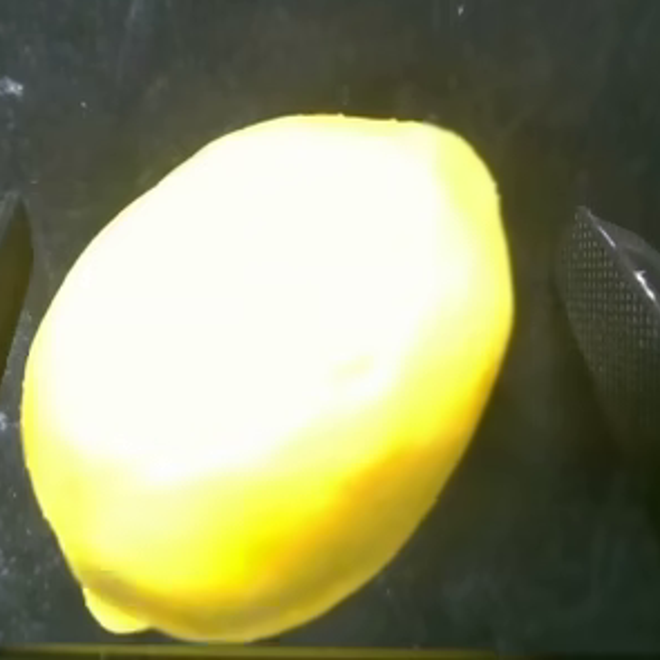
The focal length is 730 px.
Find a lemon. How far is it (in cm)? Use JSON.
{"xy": [271, 338], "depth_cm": 8.5}
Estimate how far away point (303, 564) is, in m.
0.084
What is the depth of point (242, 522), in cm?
8.1
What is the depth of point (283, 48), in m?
0.138
